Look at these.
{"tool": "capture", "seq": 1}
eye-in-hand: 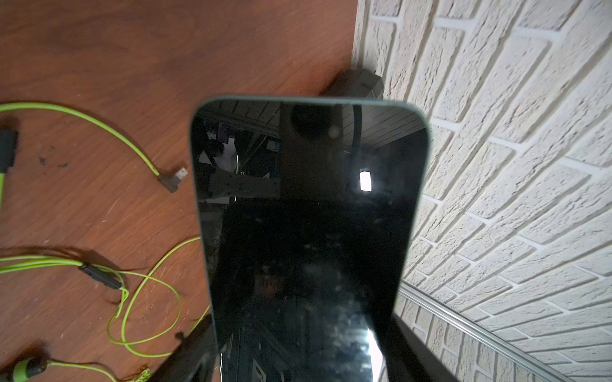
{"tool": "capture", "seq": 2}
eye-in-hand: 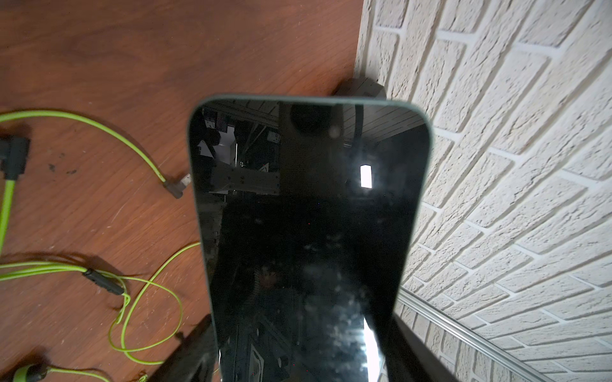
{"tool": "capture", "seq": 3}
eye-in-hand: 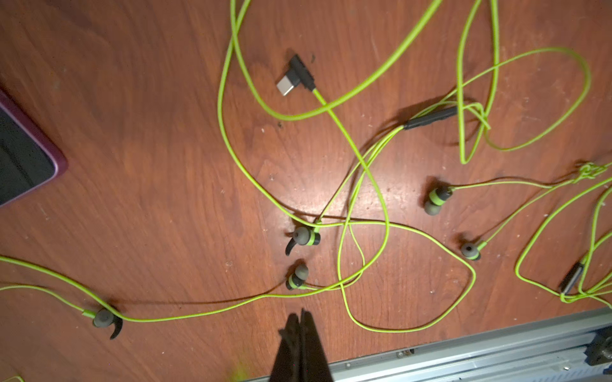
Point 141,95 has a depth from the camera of 0.129 metres.
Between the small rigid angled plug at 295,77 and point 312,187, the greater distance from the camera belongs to point 312,187.
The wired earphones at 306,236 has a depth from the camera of 0.164 metres.
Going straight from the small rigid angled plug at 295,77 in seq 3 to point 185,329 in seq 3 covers 0.239 metres.
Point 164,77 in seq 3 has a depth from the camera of 0.126 metres.
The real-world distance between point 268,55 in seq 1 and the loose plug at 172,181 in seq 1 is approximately 0.151 metres.
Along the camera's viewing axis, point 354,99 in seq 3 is 0.141 metres out.
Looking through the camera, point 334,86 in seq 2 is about 0.364 metres away.
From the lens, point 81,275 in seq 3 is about 0.178 metres away.
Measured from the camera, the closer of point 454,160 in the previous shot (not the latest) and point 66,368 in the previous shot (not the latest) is point 66,368 in the previous shot (not the latest).
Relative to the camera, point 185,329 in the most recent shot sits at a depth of 0.214 metres.
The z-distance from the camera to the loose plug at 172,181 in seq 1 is 0.182 metres.
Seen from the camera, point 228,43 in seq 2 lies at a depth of 0.174 metres.
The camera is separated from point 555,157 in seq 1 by 0.322 metres.
